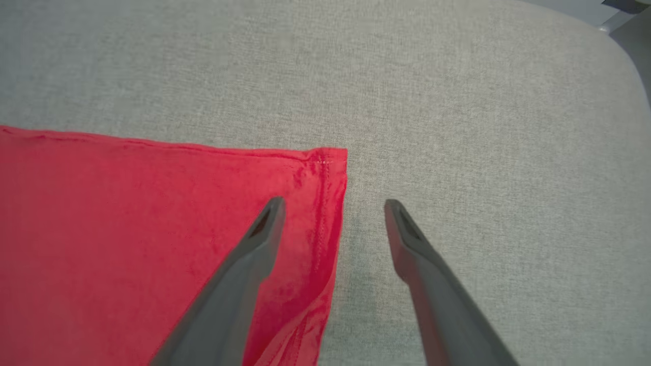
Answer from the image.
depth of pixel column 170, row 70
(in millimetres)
About 169 millimetres.
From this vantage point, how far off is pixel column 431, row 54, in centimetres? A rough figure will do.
19 centimetres.
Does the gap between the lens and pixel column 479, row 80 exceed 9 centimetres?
Yes.
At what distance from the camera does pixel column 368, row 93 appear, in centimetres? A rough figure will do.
About 18 centimetres.
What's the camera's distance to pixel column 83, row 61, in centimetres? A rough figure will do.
Estimated at 17 centimetres.
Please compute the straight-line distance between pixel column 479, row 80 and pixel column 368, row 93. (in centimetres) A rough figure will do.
It's about 9 centimetres.
